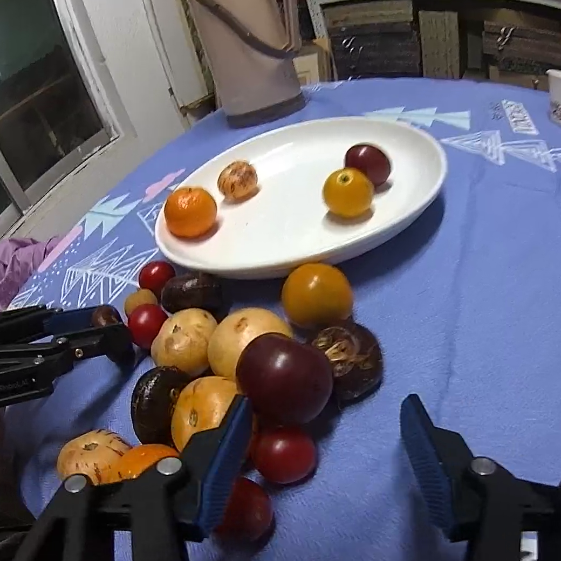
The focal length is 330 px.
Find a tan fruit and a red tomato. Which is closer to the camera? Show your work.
Tan fruit: pixel (241, 326), depth ≈ 15.7 cm
Red tomato: pixel (283, 453), depth ≈ 12.8 cm
Comparison: 12.8 < 15.7
Closer: red tomato
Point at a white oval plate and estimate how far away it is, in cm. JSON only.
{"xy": [283, 228], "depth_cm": 25.5}
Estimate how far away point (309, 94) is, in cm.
57.3
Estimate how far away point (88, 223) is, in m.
0.40
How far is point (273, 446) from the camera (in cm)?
12.9
